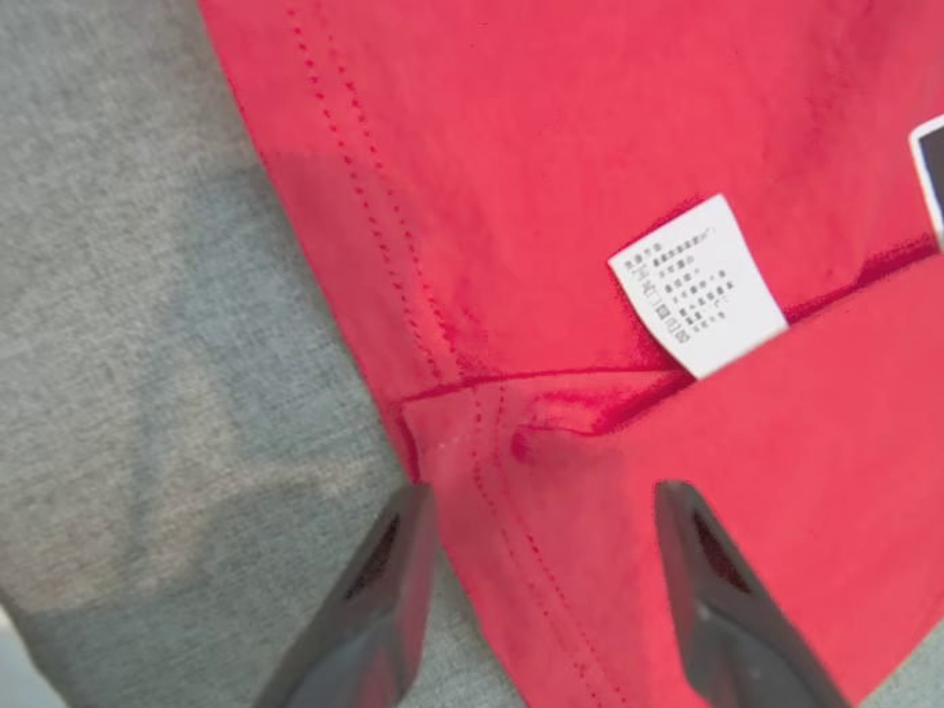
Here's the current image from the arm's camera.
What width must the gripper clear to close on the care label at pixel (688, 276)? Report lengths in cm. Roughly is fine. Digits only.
3
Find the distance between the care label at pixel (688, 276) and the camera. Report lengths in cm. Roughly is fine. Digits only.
13
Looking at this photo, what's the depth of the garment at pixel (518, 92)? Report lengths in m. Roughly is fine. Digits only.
0.12
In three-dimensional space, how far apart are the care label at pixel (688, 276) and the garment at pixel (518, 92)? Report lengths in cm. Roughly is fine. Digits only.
5
